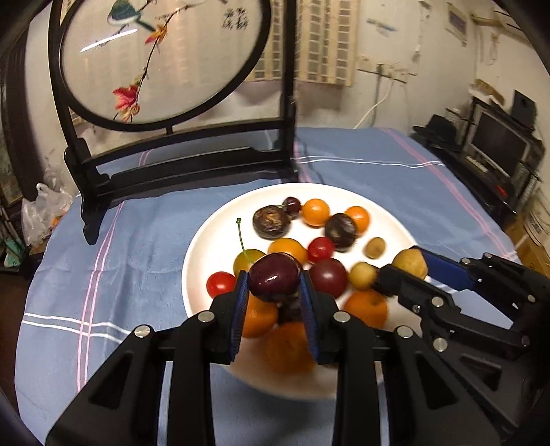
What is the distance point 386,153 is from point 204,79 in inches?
16.98

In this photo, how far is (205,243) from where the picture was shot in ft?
0.72

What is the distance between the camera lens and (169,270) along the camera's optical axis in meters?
0.22

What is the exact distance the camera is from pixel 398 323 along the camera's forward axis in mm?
163

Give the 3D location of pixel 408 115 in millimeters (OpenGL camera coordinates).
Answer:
(803, 654, -936)

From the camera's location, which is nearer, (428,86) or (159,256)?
(159,256)

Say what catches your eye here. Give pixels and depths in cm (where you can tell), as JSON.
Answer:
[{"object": "round glass screen", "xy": [162, 58]}, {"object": "oranges", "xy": [289, 347], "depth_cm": 13.0}, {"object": "white plate", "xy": [206, 247], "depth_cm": 21.9}]

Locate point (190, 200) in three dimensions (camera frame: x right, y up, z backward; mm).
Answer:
(-125, 38, -306)

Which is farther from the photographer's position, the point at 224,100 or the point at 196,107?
the point at 224,100

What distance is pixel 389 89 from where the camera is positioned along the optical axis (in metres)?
0.83

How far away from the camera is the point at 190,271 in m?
0.19

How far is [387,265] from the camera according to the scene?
0.383 feet

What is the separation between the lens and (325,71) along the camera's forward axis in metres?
0.68

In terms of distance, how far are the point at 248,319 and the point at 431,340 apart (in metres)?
0.12

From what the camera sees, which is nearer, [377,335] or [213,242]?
[377,335]

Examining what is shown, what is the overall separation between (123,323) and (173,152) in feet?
1.19

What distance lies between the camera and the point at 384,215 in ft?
0.80

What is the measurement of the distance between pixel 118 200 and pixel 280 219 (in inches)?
11.44
